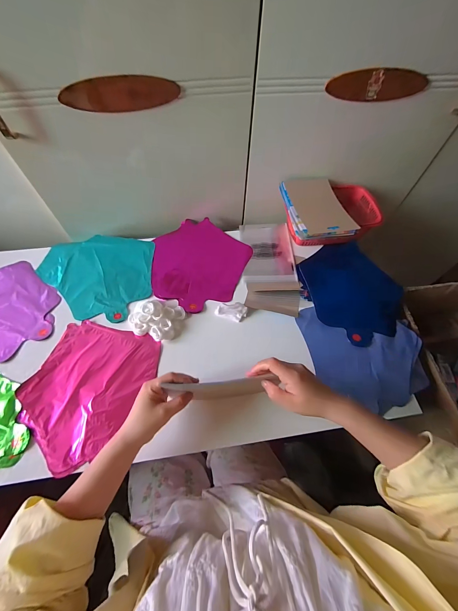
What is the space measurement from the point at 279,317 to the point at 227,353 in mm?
130

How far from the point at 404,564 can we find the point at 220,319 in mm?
407

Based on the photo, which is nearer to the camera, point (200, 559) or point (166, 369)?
point (200, 559)

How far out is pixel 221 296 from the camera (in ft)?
1.831

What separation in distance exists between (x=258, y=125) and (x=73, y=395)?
27.47 inches

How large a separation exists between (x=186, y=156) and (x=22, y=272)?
0.470m

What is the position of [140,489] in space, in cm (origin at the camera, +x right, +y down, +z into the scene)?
(-18.9, 39.0, 54.1)

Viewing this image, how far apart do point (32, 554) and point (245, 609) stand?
23.2 cm

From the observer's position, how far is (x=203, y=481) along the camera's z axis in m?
0.573

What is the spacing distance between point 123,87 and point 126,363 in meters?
0.476

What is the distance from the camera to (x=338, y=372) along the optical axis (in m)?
0.485

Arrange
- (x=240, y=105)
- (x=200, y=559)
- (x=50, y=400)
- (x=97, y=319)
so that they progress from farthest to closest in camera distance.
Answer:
(x=240, y=105) → (x=97, y=319) → (x=50, y=400) → (x=200, y=559)

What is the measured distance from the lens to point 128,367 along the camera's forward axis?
48.0cm

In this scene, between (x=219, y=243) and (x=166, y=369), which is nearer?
(x=166, y=369)

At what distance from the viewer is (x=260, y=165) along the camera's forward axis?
64.7 centimetres

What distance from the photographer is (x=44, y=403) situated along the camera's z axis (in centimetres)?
44.0

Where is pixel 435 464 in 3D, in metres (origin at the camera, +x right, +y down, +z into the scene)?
(0.249, 0.191, 0.308)

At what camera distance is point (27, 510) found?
0.956ft

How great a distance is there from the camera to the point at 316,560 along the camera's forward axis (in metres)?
0.235

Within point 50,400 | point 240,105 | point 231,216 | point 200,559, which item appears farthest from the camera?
point 231,216

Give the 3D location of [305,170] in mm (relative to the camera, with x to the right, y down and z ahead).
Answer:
(189, -334, 631)

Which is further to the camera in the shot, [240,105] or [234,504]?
[240,105]

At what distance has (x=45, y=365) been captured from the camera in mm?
476
